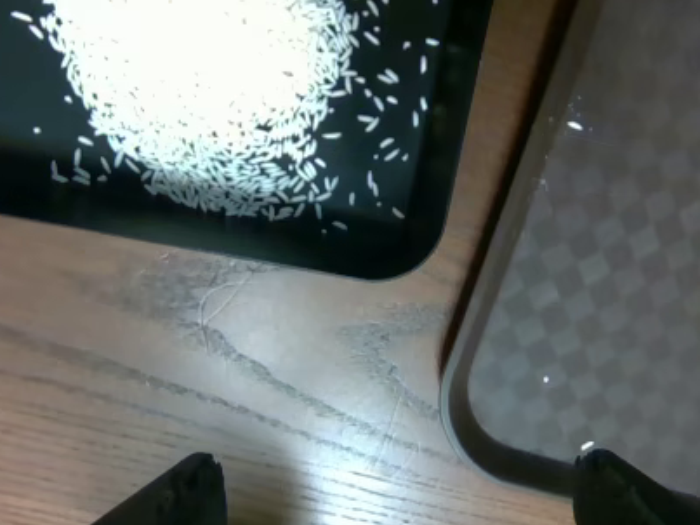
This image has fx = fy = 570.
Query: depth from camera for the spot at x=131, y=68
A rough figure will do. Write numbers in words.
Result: Twenty-three centimetres.
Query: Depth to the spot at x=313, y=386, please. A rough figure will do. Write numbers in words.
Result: Twenty-six centimetres.
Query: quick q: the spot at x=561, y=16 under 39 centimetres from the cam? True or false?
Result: True.
